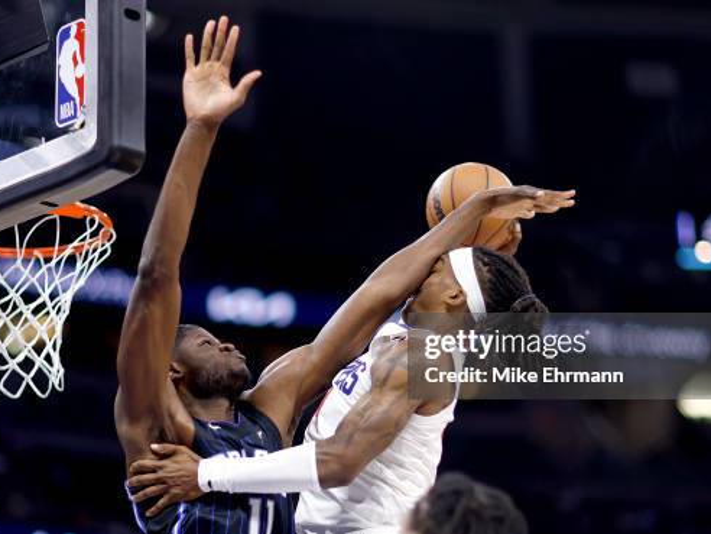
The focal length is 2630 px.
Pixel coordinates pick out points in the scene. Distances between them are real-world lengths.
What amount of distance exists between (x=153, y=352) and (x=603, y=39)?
14138 mm

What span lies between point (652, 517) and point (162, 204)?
38.1ft

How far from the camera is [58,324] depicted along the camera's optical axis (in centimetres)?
807

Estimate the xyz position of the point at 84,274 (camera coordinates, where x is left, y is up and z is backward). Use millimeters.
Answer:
(869, -23, -8421)

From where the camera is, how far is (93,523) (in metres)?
16.3

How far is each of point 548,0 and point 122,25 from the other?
14.3 m

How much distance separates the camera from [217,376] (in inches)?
307

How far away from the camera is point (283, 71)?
20.0 metres

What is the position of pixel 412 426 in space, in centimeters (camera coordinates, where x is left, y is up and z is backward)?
(-16, -45, -749)

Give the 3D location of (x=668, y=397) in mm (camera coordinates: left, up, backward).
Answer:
(-2255, -938, -18962)

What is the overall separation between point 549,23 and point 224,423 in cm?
1341

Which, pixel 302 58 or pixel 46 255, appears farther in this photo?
pixel 302 58

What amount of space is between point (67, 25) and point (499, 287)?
1531 mm

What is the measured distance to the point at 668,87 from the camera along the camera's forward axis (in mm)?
20511

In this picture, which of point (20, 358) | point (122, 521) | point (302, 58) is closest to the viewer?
point (20, 358)

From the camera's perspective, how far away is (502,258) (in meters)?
7.69

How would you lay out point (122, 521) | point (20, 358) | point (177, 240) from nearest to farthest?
point (177, 240), point (20, 358), point (122, 521)

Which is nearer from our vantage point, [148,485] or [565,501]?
[148,485]

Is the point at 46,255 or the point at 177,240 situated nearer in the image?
the point at 177,240

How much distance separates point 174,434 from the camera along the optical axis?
732cm

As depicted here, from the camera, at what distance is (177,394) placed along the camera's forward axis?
771 cm

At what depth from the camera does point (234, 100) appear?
6794mm

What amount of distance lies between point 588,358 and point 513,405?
1.40m
